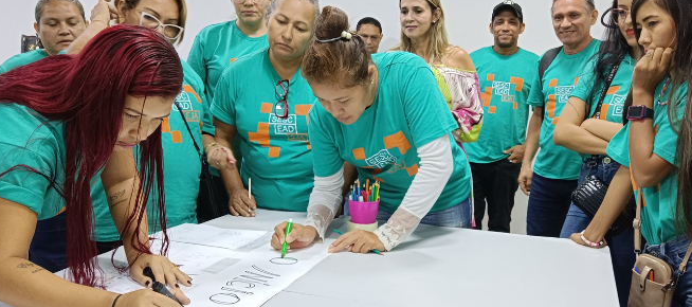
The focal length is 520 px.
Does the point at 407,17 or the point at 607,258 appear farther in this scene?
the point at 407,17

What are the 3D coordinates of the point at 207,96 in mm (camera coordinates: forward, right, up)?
(2521, -663, 272)

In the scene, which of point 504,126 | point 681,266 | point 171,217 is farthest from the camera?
point 504,126

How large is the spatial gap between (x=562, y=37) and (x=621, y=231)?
4.22ft

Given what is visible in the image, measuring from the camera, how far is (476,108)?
2130mm

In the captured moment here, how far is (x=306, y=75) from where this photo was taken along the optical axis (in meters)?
1.36

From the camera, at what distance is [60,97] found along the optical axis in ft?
3.14

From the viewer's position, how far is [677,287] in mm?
1173

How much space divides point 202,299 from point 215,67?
5.18 feet

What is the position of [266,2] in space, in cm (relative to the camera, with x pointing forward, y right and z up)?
(244, -37, 70)

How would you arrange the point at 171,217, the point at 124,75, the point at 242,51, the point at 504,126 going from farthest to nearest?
the point at 504,126, the point at 242,51, the point at 171,217, the point at 124,75

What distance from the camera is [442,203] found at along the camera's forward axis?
1670 millimetres

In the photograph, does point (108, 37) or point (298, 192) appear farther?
point (298, 192)

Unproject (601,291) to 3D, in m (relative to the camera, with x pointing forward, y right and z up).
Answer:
(1.12, 0.55, -0.30)

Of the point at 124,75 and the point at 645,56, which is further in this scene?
the point at 645,56

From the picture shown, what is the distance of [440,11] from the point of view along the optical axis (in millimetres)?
2600

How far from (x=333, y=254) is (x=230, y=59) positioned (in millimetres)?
1344

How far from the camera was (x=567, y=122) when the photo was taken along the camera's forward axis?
1.82 metres

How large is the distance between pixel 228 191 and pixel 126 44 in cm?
102

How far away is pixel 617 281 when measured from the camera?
1.55m

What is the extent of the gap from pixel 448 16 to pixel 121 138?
3.11 meters

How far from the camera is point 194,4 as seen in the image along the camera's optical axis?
4.45 meters

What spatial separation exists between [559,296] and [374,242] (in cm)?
47
